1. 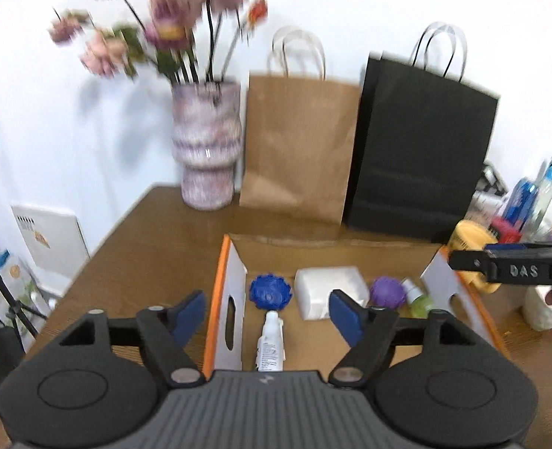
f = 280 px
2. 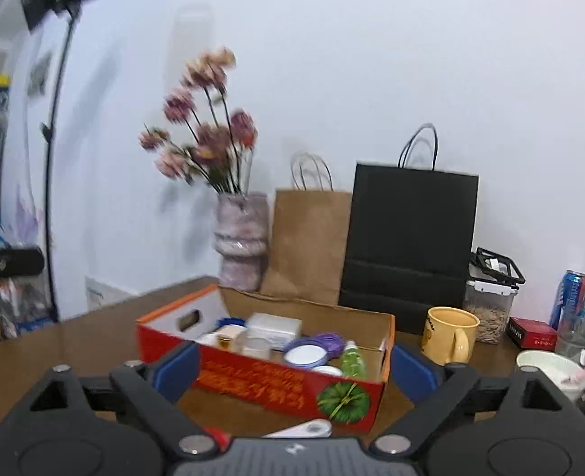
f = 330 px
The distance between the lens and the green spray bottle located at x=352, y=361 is 17.7 inches.
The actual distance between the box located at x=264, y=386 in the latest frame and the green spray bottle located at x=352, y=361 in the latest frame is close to 6.0 inches.
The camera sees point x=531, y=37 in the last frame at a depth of 21.2 inches.
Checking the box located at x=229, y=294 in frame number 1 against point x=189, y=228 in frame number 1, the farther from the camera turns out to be point x=189, y=228 in frame number 1.
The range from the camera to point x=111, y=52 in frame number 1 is 11.3 inches.
